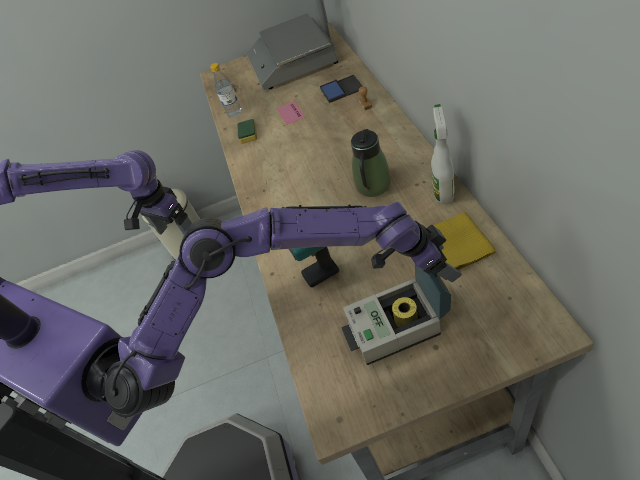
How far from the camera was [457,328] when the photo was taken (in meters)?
1.130

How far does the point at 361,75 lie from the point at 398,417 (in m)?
1.339

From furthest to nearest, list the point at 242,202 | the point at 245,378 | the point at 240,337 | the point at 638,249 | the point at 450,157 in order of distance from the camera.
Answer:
the point at 240,337, the point at 245,378, the point at 242,202, the point at 450,157, the point at 638,249

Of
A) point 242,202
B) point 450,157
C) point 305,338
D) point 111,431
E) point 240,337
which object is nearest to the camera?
point 111,431

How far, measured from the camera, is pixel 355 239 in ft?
2.821

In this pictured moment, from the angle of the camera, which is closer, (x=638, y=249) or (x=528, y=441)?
(x=638, y=249)

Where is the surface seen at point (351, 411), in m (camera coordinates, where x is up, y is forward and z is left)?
(-0.381, 1.064, -0.070)

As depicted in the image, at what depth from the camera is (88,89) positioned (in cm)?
215.6

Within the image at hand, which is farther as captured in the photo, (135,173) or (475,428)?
(475,428)

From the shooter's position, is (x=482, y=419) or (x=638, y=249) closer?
(x=638, y=249)

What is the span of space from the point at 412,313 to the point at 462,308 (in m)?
0.144

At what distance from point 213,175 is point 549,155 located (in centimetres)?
205.6

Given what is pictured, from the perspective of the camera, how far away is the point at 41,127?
7.248 feet

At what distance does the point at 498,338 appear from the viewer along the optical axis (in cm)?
109.2

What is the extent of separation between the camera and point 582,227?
3.013 feet

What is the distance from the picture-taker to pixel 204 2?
2.054 m

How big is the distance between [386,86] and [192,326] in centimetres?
149.5

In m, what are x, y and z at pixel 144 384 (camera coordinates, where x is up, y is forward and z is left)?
(-0.250, 0.827, 0.303)

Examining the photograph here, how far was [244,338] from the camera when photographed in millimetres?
2313

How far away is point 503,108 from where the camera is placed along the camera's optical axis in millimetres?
1028

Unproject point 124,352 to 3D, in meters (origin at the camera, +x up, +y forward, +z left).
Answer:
(-0.200, 0.849, 0.347)

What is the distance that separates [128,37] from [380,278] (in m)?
1.592

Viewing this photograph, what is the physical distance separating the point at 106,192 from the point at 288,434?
157.1 centimetres
